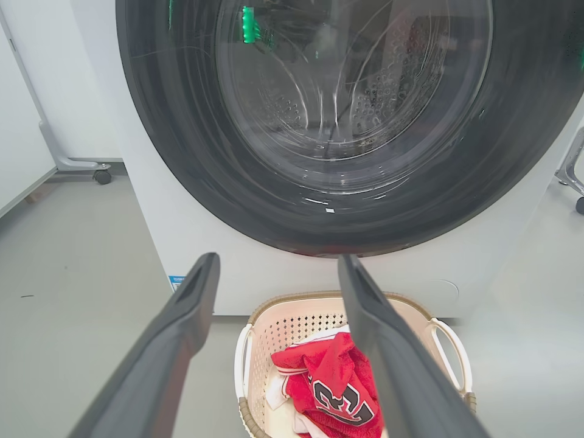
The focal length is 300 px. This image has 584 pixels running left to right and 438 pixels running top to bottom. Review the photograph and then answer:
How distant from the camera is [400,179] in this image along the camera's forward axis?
1.265 ft

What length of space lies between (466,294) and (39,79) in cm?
127.5

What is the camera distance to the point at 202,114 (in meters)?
0.341

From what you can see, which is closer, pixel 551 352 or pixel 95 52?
pixel 95 52

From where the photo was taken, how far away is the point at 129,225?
85.6 cm

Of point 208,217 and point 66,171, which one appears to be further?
point 66,171

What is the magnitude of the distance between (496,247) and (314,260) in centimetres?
28.0

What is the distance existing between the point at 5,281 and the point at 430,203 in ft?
3.045

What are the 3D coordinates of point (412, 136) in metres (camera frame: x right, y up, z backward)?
(0.155, 0.106, -0.393)

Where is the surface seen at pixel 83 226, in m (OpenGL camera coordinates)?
(-0.620, -0.023, -0.856)

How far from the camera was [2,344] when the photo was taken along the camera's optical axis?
0.532 m

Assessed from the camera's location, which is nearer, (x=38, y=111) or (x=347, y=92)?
(x=347, y=92)

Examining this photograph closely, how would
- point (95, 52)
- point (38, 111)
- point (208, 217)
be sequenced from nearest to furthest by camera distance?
point (95, 52) < point (208, 217) < point (38, 111)

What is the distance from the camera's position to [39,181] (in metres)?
0.933

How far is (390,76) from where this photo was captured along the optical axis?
36.2cm

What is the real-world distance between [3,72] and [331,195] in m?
1.012

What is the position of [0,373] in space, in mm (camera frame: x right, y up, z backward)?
(-524, -278, -485)

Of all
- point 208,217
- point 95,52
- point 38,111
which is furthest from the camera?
point 38,111

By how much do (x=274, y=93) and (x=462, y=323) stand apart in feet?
1.831

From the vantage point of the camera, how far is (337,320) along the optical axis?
0.489 meters

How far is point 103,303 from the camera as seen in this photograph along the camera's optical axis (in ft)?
2.032

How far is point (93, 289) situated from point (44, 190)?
65.7cm

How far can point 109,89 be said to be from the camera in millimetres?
337
